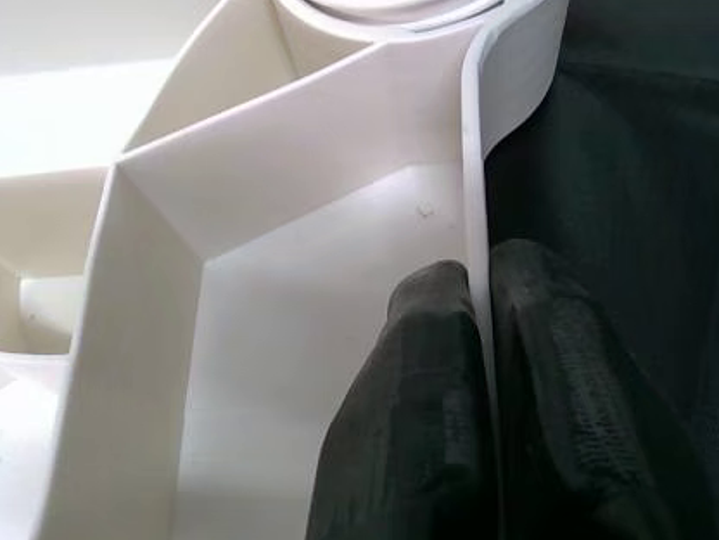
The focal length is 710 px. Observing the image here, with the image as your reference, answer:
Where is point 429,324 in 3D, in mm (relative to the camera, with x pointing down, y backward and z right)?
(6, -74, 7)

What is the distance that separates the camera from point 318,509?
0.212ft

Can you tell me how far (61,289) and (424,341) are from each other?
0.125 meters

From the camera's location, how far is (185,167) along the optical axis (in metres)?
0.139

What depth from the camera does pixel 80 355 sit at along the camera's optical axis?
0.117 meters

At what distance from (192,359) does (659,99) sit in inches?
4.51

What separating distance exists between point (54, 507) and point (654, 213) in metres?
0.116

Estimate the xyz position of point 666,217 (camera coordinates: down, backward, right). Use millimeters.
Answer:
(-10, -136, 61)

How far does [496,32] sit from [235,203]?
64 millimetres

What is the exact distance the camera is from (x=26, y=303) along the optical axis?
0.170 metres

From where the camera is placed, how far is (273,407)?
13.8 cm

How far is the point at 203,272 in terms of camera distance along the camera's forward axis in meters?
0.159

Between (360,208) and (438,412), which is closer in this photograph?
(438,412)

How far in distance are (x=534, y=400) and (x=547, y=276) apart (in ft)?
0.061

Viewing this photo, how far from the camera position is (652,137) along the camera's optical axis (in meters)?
0.145

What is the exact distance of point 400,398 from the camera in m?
0.066

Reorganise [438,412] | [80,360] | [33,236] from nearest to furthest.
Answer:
[438,412] → [80,360] → [33,236]

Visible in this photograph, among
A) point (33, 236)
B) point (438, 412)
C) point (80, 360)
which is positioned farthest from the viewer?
point (33, 236)

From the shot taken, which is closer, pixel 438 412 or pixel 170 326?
pixel 438 412

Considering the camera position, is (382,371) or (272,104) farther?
(272,104)

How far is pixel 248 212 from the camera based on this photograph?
0.497 ft

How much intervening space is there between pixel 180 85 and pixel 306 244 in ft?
0.153

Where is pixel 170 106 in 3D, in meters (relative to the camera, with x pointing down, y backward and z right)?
(-0.036, -0.159, -0.042)
